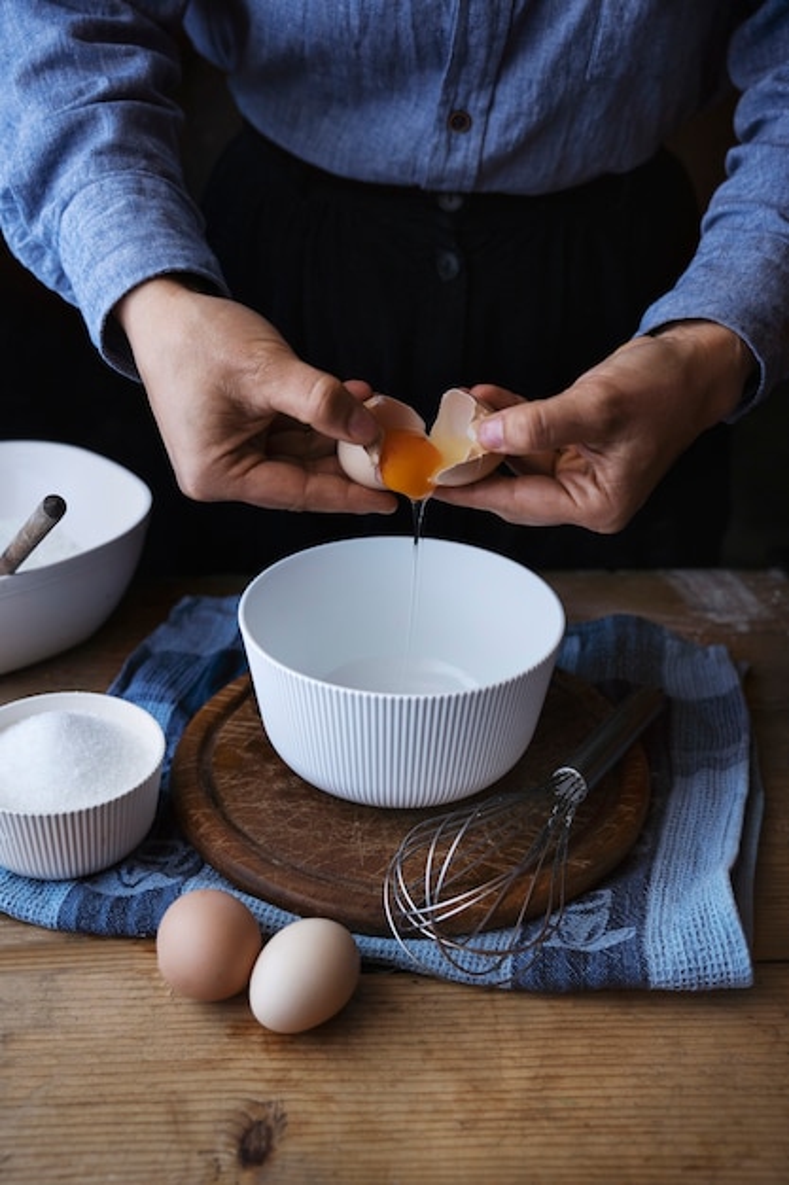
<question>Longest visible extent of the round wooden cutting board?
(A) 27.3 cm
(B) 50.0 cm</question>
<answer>A</answer>
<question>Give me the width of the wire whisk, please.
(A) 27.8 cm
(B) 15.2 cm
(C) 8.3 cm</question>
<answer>C</answer>
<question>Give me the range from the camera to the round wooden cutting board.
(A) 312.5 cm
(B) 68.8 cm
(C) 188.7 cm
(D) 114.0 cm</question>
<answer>D</answer>
